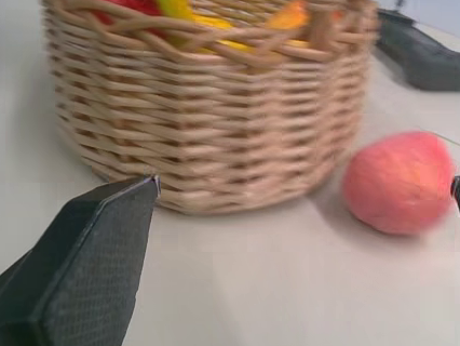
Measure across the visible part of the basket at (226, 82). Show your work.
Actual size ~ 17.4 cm
Edge pixels: (48, 52), (362, 106)
Size in the image = sqrt((362 - 48)**2 + (106 - 52)**2) = 319 px
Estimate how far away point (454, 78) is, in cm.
49.4
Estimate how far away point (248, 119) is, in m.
0.205
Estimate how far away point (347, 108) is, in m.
0.242
